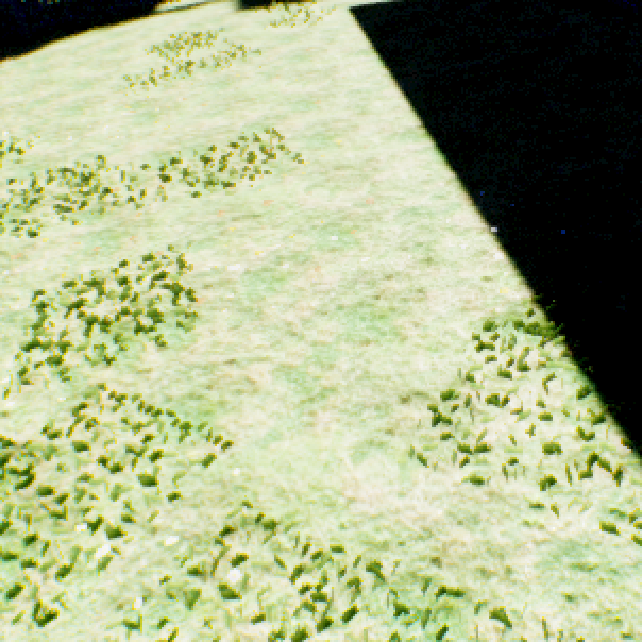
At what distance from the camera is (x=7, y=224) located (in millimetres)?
9005

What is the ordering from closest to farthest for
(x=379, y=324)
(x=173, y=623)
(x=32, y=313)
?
(x=173, y=623) → (x=379, y=324) → (x=32, y=313)

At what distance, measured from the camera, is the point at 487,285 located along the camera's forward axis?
562cm

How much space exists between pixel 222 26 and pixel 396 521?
14.0m

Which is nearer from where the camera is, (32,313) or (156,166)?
(32,313)

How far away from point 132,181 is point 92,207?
2.08ft

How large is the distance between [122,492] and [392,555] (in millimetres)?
1941

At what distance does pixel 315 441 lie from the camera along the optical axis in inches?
190

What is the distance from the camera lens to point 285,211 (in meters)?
7.54

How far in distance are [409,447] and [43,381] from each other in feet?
10.5

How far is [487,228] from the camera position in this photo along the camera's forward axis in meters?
6.29

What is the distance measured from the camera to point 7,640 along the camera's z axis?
4358 mm

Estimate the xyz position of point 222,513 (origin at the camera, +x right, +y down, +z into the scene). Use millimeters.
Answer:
(-571, 1156, 4594)

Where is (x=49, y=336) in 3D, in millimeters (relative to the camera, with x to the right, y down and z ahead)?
(-2390, 84, 6717)

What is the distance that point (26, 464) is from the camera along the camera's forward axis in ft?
17.9

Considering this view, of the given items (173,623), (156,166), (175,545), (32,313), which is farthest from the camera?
(156,166)

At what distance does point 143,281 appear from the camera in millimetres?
7091

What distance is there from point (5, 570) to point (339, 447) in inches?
83.0

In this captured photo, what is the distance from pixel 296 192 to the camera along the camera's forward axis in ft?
25.7

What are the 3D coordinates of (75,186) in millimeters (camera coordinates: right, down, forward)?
(-3166, -1842, 9428)

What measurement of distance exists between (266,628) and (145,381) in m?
2.48

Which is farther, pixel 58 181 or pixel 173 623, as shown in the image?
pixel 58 181
